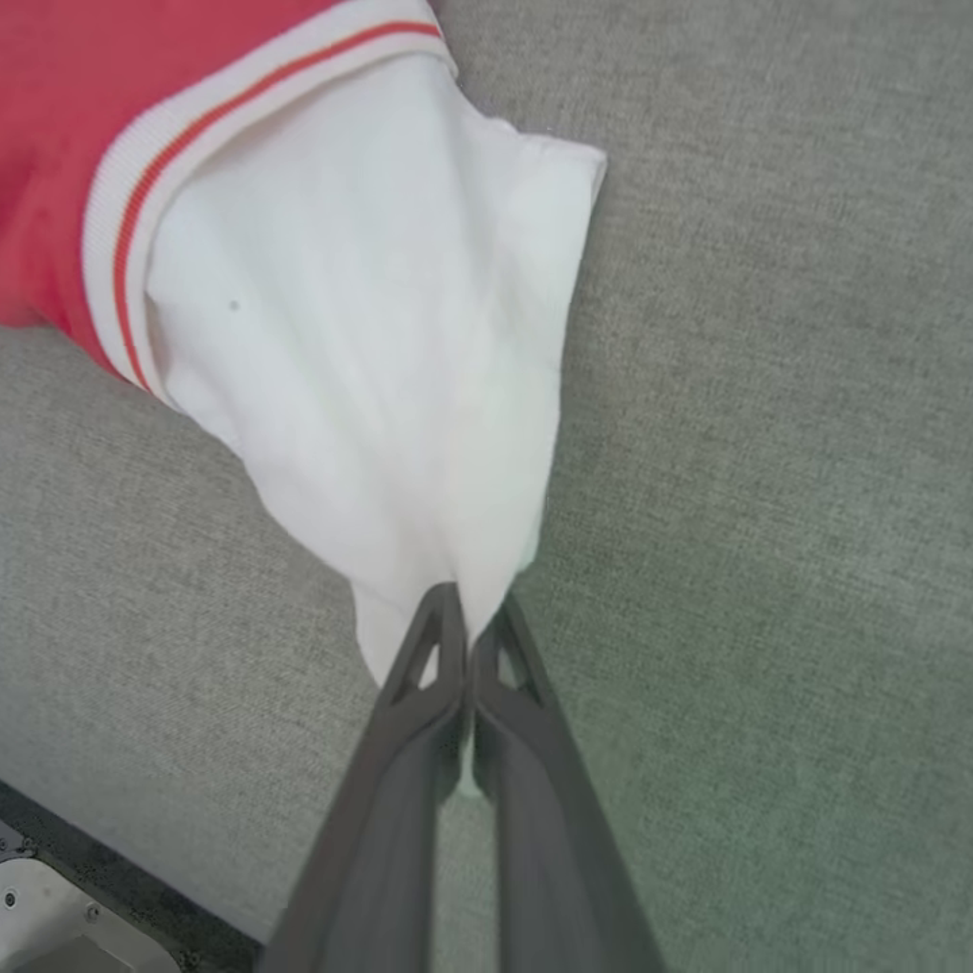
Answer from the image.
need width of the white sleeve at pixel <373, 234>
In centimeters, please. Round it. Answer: 8
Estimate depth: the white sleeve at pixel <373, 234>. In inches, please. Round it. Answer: 5
